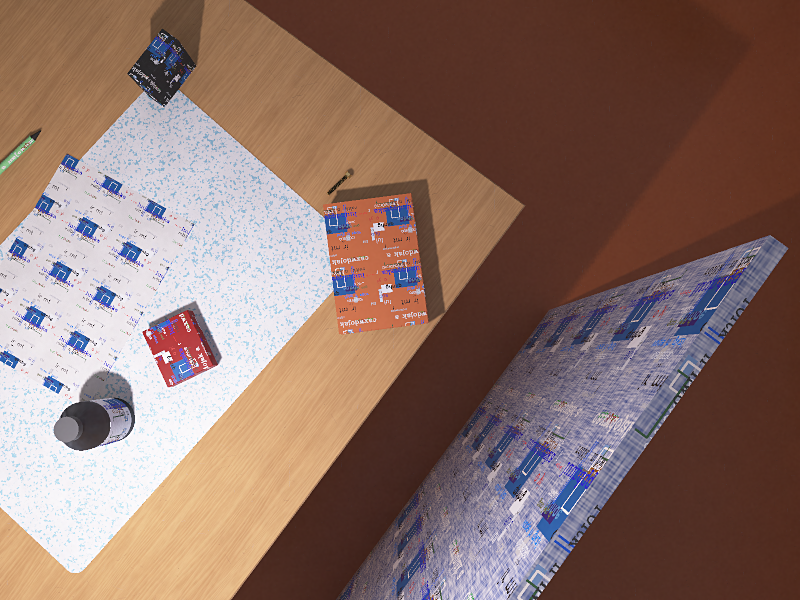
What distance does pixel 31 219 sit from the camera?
1069mm

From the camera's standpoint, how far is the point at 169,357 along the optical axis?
1025mm

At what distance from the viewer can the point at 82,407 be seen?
0.94 meters

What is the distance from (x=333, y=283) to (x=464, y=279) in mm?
184

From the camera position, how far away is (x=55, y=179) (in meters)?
1.07

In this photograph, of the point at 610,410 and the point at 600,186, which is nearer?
the point at 610,410

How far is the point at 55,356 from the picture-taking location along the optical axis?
105.4 cm

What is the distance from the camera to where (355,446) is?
1687mm

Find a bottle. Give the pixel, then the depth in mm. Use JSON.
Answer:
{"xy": [94, 423], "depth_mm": 930}

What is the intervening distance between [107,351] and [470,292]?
87.3 centimetres

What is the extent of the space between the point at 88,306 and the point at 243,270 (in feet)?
0.73

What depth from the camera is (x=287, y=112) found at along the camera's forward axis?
3.547ft

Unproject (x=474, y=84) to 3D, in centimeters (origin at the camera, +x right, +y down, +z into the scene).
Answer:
(17.2, -49.8, 175.1)

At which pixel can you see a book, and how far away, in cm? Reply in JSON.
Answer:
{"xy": [375, 264], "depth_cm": 103.1}

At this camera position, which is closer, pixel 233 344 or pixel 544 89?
pixel 233 344

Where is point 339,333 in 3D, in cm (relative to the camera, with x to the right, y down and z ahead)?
(-8.2, 4.5, 102.4)

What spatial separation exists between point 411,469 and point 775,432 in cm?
81.4

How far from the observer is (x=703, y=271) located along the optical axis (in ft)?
2.62
